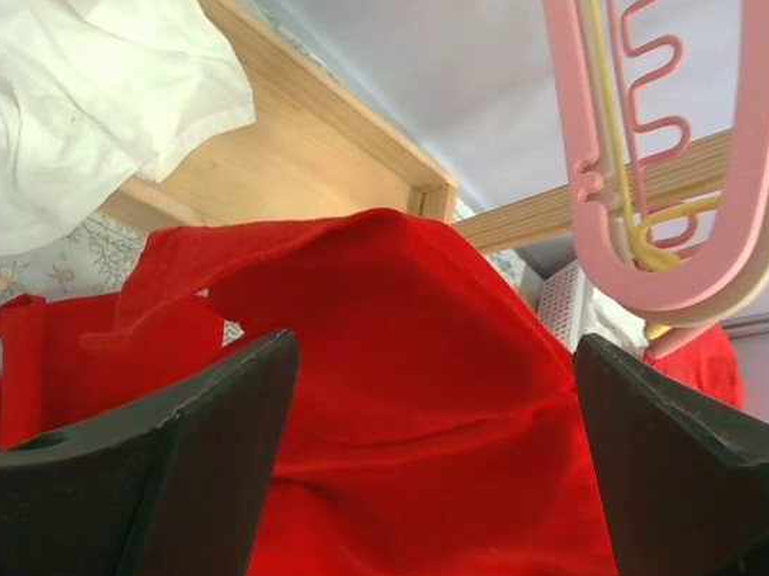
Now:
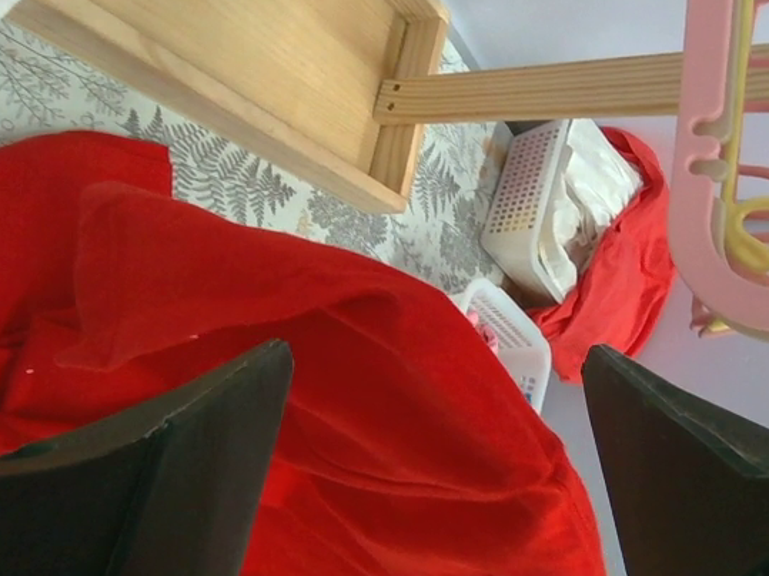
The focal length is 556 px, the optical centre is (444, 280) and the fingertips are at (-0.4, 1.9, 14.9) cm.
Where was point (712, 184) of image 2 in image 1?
[602, 207]
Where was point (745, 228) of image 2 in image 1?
[652, 244]
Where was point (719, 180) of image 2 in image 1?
[611, 206]
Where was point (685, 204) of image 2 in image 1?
[585, 226]
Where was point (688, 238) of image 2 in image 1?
[594, 253]
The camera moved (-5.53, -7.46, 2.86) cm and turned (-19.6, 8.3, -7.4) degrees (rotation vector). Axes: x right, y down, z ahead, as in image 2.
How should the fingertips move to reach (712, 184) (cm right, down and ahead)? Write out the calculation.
Same point in image 1: (602, 207)
Lens distortion: small
Corrected for the turn = (602, 207) rotated by (19.6, -8.3, 7.4) degrees = (551, 21)
Disparity in y = 21 − 184 = -163 px
Pixels from centre = 21 − 280 = -259 px
Depth = (focal length × move down − pixels from centre × move ahead) / disparity = (556 × (-7.46) − (-259) × 2.86) / (-163) = (-4147.76 − (-740.74)) / (-163) = -3407.02 / (-163) = 20.9 cm
Right of the camera = (x − centre x) × depth / focal length = (712 − 444) × 20.9 / 556 = 10.1 cm
Down from the camera = (y − centre y) × depth / focal length = (184 − 280) × 20.9 / 556 = -3.6 cm
From the fingertips = (right, down, depth) − fingertips = (10.1, -3.6, 20.9) − (-0.4, 1.9, 14.9) = (10.5, -5.5, 6.0) cm
Between the fingers? no
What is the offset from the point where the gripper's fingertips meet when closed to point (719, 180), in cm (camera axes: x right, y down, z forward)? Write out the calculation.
Same point in image 1: (611, 206)
Lens distortion: small
Corrected for the turn = (611, 206) rotated by (19.6, -8.3, 7.4) degrees = (560, 21)
Disparity in x = 560 − 719 = -159 px
Pixels from centre = 560 − 444 = 116 px
Depth = (focal length × move right − pixels from centre × move ahead) / disparity = (556 × (-5.53) − 116 × 2.86) / (-159) = (-3074.68 − 331.76) / (-159) = -3406.44 / (-159) = 21.4 cm
Right of the camera = (x − centre x) × depth / focal length = (719 − 444) × 21.4 / 556 = 10.6 cm
Down from the camera = (y − centre y) × depth / focal length = (180 − 280) × 21.4 / 556 = -3.8 cm
From the fingertips = (right, down, depth) − fingertips = (10.6, -3.8, 21.4) − (-0.4, 1.9, 14.9) = (11.0, -5.7, 6.5) cm
Between the fingers? no
